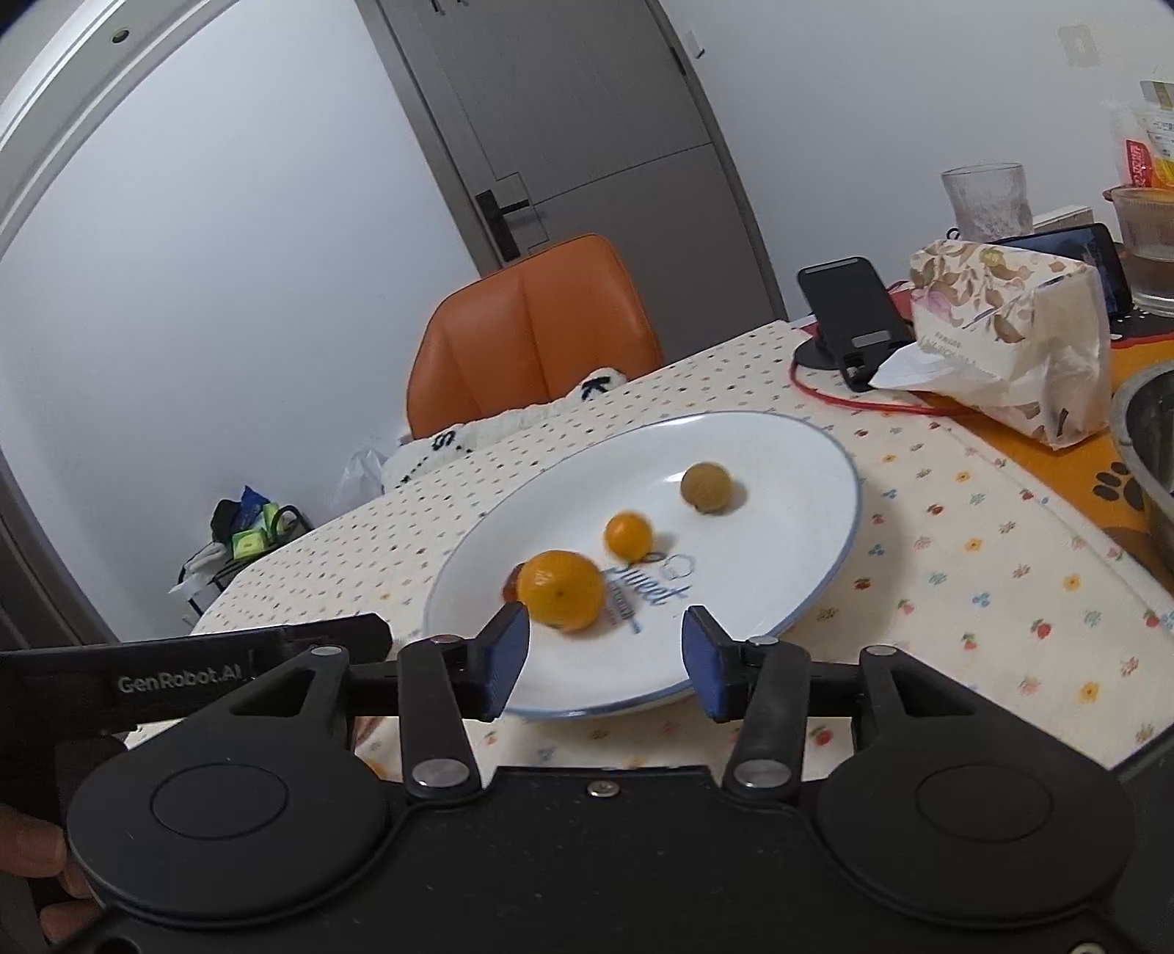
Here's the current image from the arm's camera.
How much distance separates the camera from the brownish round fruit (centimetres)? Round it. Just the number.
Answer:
27
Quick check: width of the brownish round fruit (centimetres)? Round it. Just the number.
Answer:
3
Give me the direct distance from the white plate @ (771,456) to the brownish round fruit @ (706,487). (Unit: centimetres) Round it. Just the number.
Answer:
4
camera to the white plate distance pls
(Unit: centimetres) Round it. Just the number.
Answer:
27
